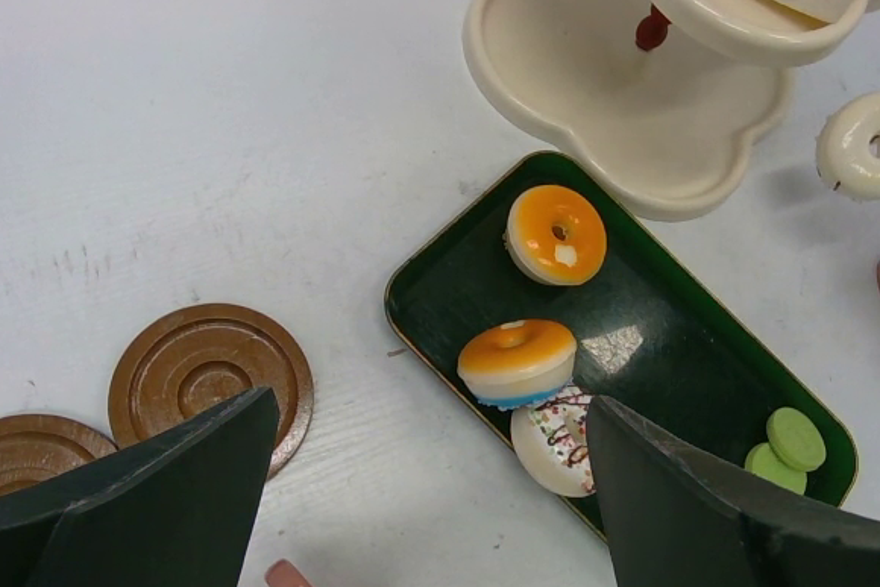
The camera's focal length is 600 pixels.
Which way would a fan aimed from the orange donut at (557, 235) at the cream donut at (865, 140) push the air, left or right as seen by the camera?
Right
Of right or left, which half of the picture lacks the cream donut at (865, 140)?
Left
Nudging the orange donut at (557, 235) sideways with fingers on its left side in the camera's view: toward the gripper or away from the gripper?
Away from the gripper
